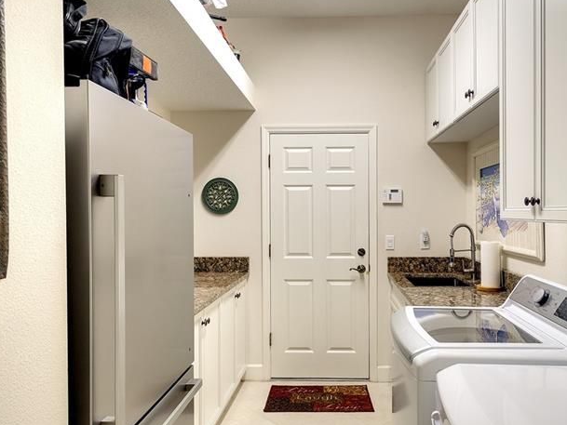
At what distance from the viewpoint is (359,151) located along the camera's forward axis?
341cm

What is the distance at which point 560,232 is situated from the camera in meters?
1.97

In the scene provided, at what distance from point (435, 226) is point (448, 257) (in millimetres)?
255

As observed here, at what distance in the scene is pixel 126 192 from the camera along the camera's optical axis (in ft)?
4.05

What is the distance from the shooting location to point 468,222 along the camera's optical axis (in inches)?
128

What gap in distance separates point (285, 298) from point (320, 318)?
0.32 meters

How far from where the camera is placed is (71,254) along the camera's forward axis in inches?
44.3

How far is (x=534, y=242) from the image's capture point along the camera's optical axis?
2.20 m

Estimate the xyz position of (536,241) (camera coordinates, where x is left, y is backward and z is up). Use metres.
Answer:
(-1.31, -2.18, -0.15)

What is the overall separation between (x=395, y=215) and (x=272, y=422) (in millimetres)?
1712

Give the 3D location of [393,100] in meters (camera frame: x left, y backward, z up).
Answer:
(-0.86, -3.38, 0.87)

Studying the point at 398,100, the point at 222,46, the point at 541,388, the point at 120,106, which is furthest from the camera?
the point at 398,100

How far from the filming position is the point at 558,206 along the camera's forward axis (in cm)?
136

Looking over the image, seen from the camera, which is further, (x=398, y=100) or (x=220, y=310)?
(x=398, y=100)

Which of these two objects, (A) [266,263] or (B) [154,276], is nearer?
(B) [154,276]

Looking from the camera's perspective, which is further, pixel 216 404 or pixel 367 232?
pixel 367 232

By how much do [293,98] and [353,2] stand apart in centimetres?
81

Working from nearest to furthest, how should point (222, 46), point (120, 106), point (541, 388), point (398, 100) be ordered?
1. point (541, 388)
2. point (120, 106)
3. point (222, 46)
4. point (398, 100)

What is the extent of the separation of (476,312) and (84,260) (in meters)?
1.57

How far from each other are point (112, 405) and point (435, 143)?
2862 mm

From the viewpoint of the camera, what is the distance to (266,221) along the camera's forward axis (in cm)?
348

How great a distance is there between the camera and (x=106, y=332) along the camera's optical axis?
115 centimetres

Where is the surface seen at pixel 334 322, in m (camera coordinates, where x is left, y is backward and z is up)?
(-0.41, -3.45, -0.87)
